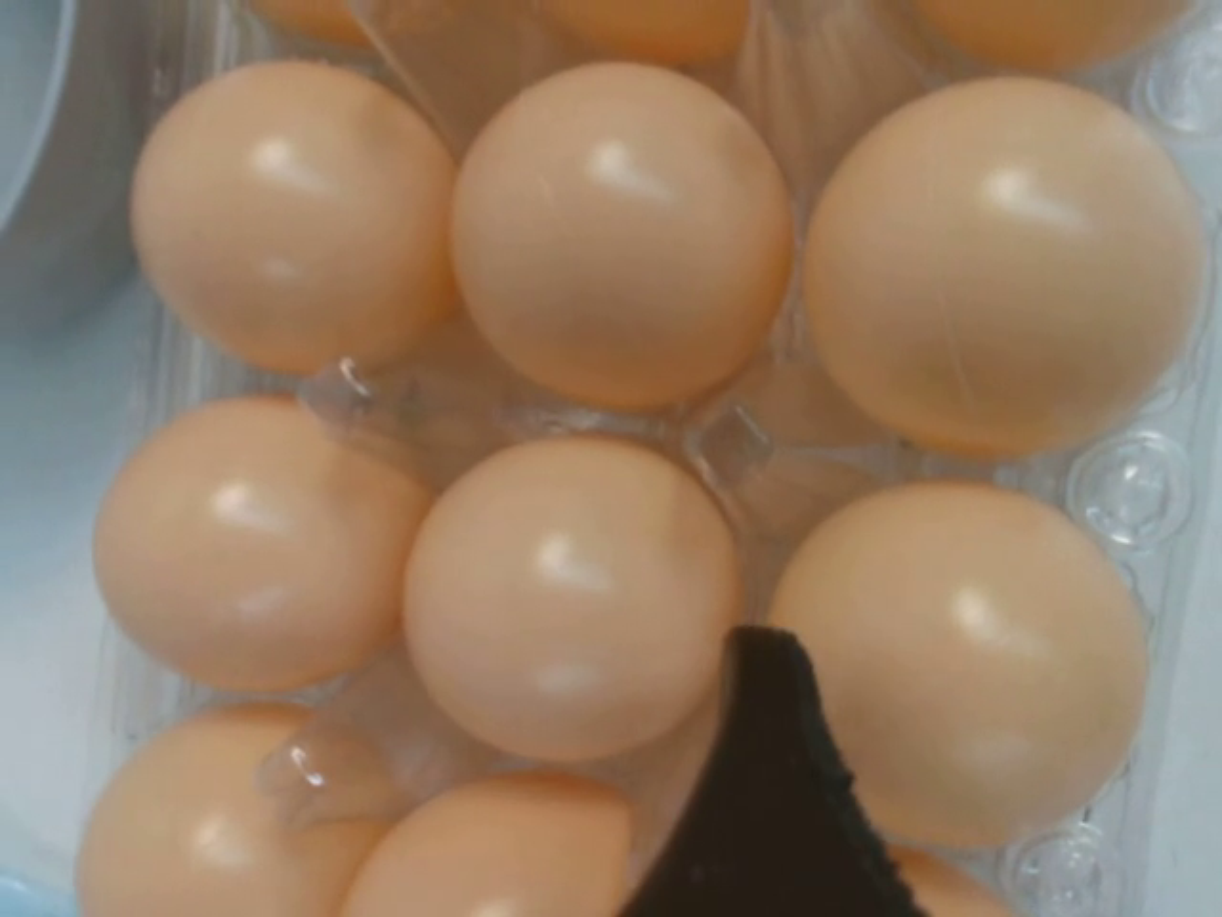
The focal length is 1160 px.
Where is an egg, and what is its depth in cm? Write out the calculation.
Location: (252, 543)
Opposite edges: (125, 468), (394, 636)
Apparent size = √((394 - 125)² + (636 - 468)²) = 317 px
Real size ≈ 4.5 cm
Distance = focal length · real size / apparent size = 1160 · 4.5 / 317 = 16.5 cm
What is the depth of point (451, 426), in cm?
17.2
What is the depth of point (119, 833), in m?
0.161
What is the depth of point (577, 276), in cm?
14.5
